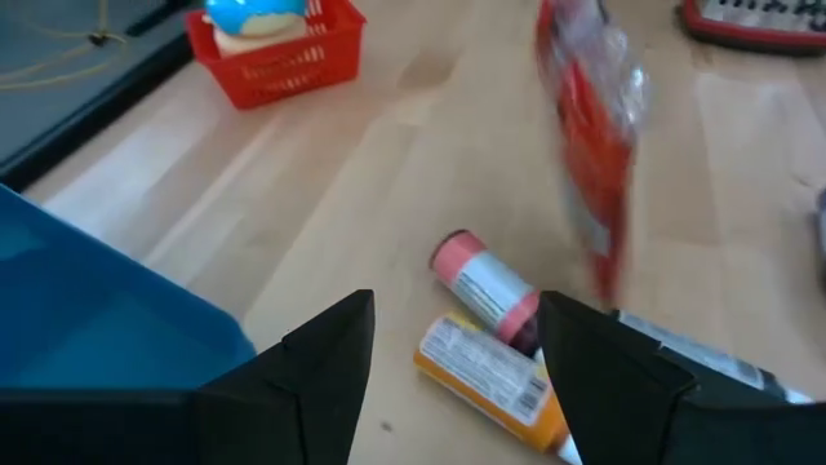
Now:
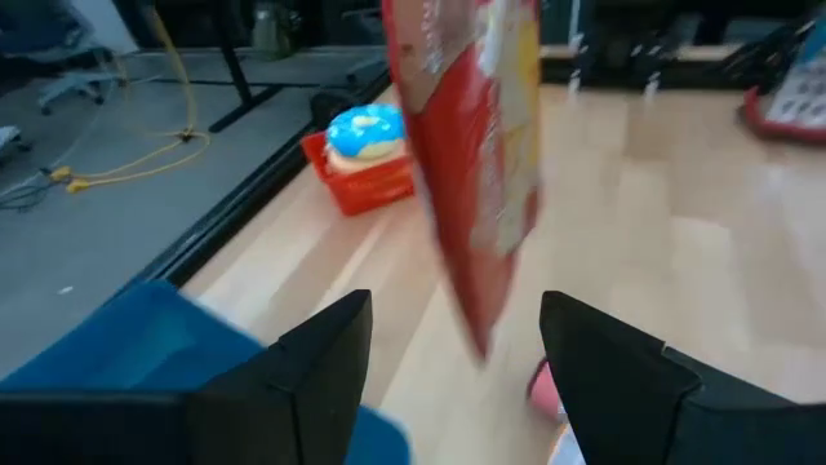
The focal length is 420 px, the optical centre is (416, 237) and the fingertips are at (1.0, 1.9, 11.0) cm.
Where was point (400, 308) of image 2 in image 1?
[288, 206]
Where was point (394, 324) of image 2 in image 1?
[278, 224]
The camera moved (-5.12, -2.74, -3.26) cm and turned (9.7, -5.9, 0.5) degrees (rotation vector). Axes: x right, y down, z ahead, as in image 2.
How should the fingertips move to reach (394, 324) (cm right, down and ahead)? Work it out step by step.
Same point in image 1: (278, 224)
Lens distortion: small
Corrected for the turn = (278, 224) rotated by (-9.7, 5.9, -0.5) degrees = (324, 296)
Parallax in x = 324 - 394 = -70 px
Pixels from centre = 324 - 416 = -92 px
Depth = (focal length * move right - pixels from centre * move ahead) / parallax = (420 * (-5.12) - (-92) * (-3.26)) / (-70) = (-2150.4 - 299.92) / (-70) = -2450.32 / (-70) = 35.0 cm
Right of the camera = (x - centre x) * depth / focal length = (394 - 416) * 35.0 / 420 = -1.8 cm
Down from the camera = (y - centre y) * depth / focal length = (324 - 237) * 35.0 / 420 = 7.2 cm
From the fingertips = (right, down, depth) - fingertips = (-1.8, 7.2, 35.0) - (1.0, 1.9, 11.0) = (-2.8, 5.3, 24.0) cm
Between the fingers? no
